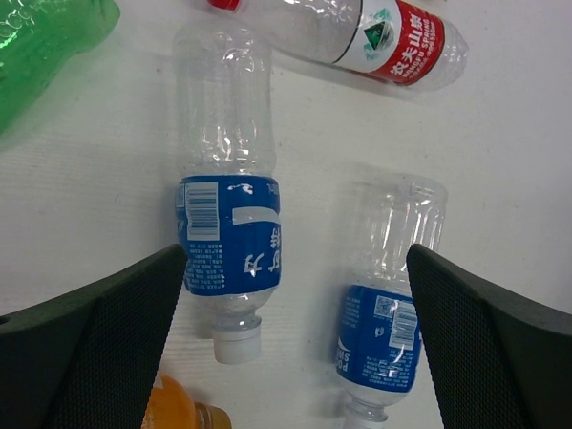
Sideways direction for the blue-labelled bottle at 227,196 to reach alignment with the gripper, in image terms: right.
The side of the image the green bottle at 53,16 must move toward to reach the orange bottle at 173,415 is the right.
Looking at the image, the blue-labelled bottle at 227,196 is positioned relative to the orange bottle at 173,415 in this vertical direction: up.
